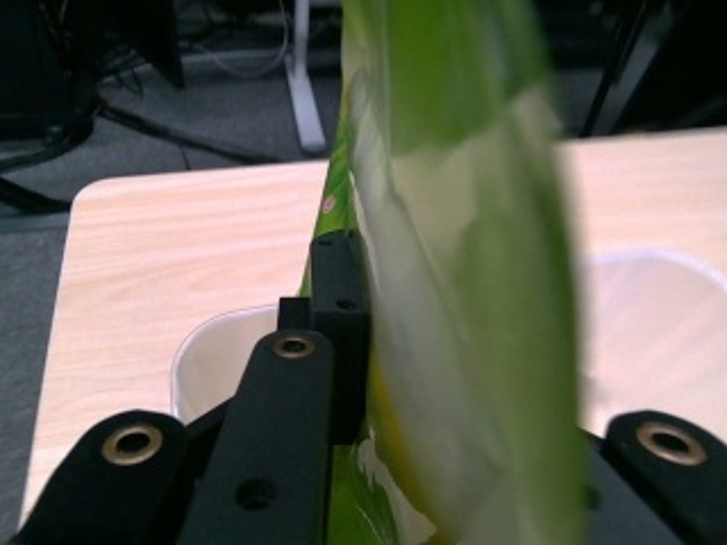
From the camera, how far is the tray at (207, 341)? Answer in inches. 7.2 inches.
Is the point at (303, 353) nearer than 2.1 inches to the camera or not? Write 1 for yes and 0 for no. 0
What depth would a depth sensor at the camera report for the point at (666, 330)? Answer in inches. 9.7 inches.
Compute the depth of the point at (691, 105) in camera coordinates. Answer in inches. 49.5 inches.
